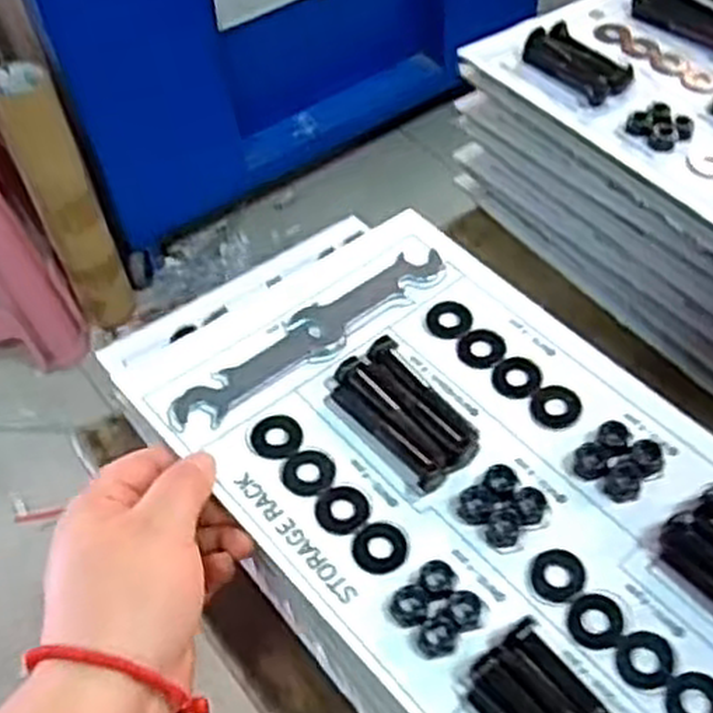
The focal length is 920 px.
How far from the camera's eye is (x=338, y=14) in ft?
5.450

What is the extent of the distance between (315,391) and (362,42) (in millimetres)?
1396

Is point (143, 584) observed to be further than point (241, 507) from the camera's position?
No

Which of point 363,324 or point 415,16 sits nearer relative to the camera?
point 363,324

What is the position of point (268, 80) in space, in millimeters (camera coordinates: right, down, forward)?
(-147, -470, 1641)

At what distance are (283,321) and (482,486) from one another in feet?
0.462

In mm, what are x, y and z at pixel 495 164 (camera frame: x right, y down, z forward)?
(99, -134, 657)

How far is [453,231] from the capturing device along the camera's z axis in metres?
0.693

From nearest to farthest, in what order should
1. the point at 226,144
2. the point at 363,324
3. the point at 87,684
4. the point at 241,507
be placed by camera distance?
the point at 87,684, the point at 241,507, the point at 363,324, the point at 226,144

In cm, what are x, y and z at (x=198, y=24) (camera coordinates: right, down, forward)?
(-24.2, -51.1, 149.8)

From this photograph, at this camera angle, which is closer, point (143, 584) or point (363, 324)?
point (143, 584)

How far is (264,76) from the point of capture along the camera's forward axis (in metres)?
1.632

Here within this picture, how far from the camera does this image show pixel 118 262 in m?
1.608

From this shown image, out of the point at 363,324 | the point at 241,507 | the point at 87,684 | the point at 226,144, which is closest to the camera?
the point at 87,684

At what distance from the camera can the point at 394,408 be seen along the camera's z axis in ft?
1.435

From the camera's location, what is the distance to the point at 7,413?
5.421 ft

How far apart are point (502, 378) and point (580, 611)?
125 mm

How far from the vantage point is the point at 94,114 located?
148.7cm

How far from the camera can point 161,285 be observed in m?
1.716

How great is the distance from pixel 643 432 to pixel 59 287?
1319 mm

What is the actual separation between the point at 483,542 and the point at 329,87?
1.454 m

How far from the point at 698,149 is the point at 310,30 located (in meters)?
1.215

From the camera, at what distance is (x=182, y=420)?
1.447 ft
